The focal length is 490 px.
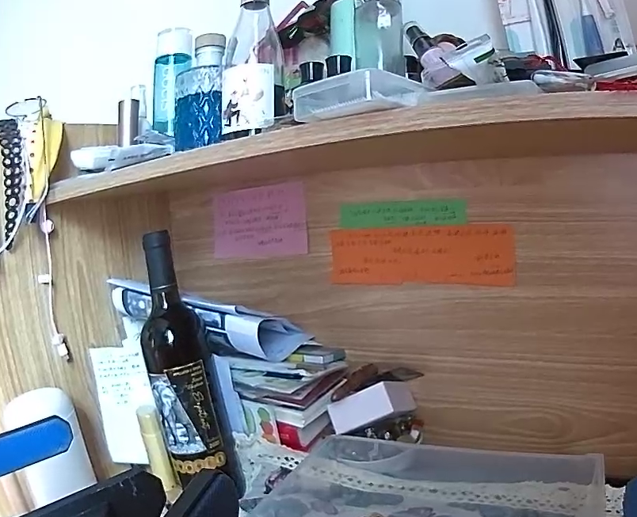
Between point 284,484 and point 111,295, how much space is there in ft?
1.148

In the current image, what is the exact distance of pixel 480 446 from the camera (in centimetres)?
49.1

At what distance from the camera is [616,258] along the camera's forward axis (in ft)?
1.309

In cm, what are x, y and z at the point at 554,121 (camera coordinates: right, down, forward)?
(12.4, -8.0, 24.0)

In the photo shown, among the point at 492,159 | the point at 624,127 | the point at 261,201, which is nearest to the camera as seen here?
the point at 624,127

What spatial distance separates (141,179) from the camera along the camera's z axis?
1.302 ft

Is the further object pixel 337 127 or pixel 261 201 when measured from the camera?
pixel 261 201

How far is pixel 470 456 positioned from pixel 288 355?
0.235m

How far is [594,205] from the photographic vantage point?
404mm

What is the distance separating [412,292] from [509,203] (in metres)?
0.140

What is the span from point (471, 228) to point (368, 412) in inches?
8.35

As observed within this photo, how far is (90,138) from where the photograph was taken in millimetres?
553

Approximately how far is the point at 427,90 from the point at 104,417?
0.506 m

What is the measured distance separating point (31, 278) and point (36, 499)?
0.774ft

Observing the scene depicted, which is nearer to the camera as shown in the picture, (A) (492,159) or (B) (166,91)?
(A) (492,159)

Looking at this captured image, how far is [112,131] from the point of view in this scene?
0.584 meters

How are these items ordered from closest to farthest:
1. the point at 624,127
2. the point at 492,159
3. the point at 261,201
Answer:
1. the point at 624,127
2. the point at 492,159
3. the point at 261,201

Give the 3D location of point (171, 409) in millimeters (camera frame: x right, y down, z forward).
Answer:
(-149, 140, 451)

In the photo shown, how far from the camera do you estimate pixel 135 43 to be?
68.3 centimetres

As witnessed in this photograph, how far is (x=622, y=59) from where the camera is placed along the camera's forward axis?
0.260 metres

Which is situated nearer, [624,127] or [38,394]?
[624,127]

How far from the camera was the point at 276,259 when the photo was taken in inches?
23.67

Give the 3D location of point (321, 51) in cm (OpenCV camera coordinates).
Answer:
(-0.7, -22.2, 49.3)
